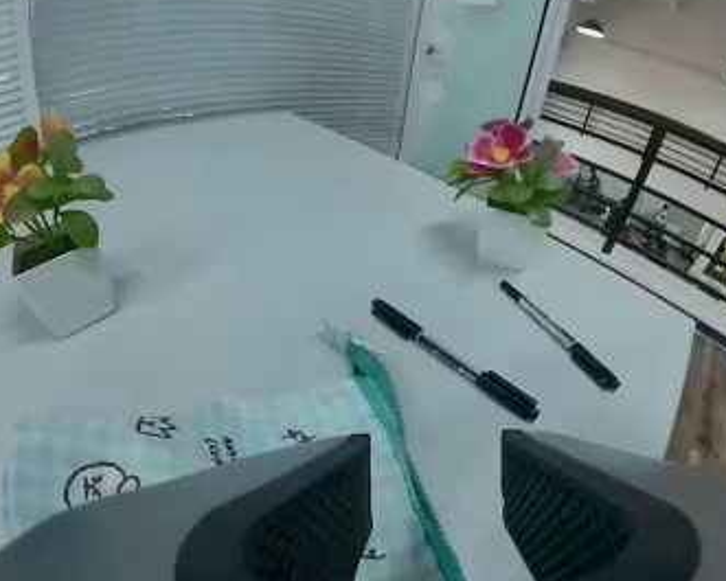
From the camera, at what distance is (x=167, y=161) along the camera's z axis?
0.52 m

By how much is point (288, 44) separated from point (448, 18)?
1529mm

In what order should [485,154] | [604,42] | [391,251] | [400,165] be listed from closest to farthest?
[485,154], [391,251], [400,165], [604,42]

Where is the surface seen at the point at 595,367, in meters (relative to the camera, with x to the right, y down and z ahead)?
(0.176, 0.062, 0.211)

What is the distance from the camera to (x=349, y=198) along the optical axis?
1.429 feet

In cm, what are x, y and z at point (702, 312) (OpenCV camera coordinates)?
(201.7, 16.2, 134.7)

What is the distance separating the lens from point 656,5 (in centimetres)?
212.5

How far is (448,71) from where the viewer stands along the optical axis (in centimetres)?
183.1

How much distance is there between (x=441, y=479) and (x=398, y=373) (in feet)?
0.25

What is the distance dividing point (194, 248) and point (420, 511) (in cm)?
30.5

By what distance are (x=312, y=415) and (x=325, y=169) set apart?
1.356 ft

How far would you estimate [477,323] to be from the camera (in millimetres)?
261

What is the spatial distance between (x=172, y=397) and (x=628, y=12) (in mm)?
5243

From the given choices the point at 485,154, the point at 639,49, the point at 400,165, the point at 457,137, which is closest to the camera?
the point at 485,154

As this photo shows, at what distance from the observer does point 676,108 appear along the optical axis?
2535 millimetres

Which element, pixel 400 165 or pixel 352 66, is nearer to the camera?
pixel 400 165

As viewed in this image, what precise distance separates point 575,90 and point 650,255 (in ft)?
4.05

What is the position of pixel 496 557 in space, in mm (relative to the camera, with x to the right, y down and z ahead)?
(59, 135, 130)

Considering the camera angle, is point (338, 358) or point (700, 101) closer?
point (338, 358)

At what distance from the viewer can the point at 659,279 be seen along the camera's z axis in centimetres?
158.2

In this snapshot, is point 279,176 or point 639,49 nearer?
point 279,176

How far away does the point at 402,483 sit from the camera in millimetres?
162

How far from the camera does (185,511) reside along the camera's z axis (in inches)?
2.21
